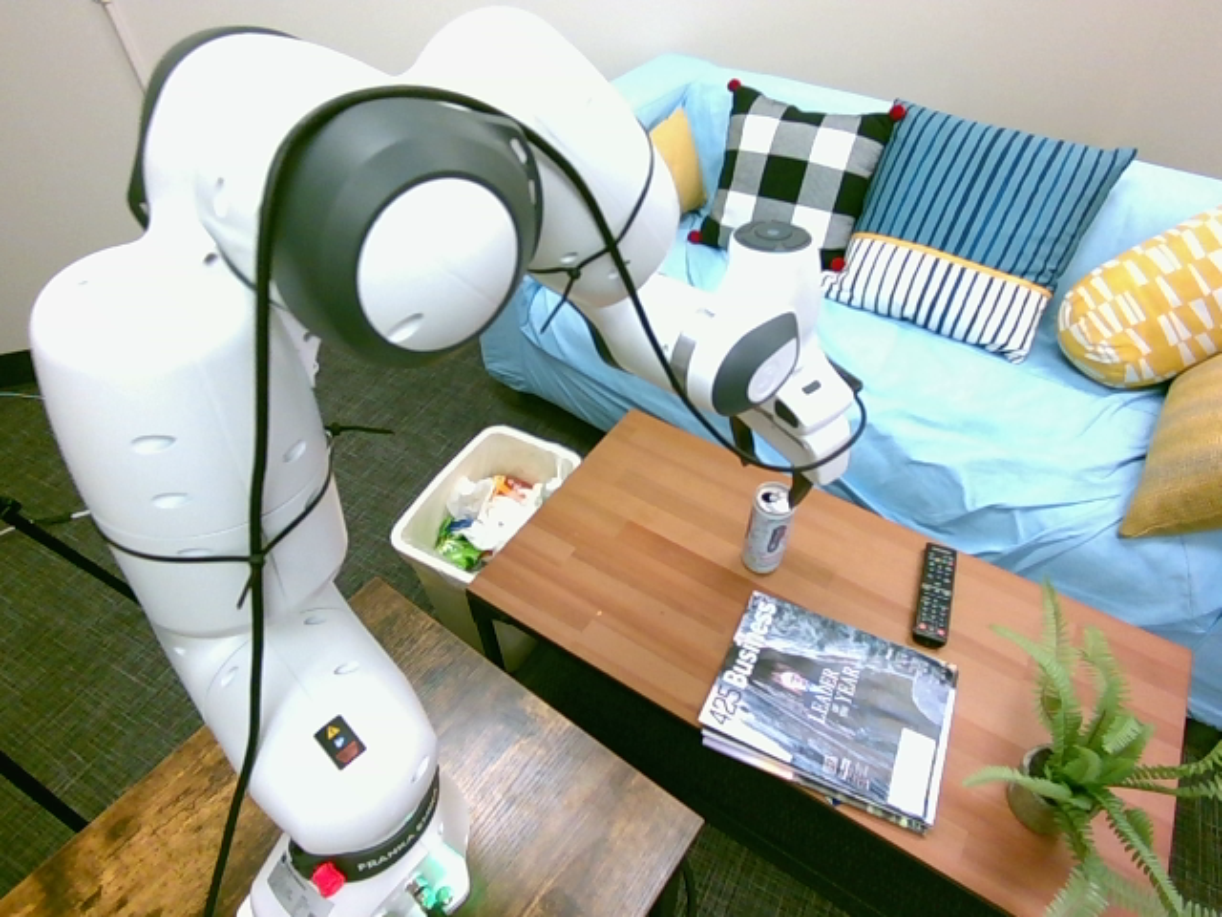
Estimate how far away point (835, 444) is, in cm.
74.5
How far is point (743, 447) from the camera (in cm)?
91.4
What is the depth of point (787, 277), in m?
0.64
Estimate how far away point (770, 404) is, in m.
0.75
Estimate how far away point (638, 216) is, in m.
0.43
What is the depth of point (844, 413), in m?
0.75
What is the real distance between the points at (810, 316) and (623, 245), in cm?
30.3
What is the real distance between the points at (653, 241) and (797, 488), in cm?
46.0
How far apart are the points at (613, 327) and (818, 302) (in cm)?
18.8
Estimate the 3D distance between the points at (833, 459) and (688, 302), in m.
0.23
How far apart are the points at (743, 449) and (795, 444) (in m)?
0.14
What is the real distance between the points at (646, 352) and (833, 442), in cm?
21.4
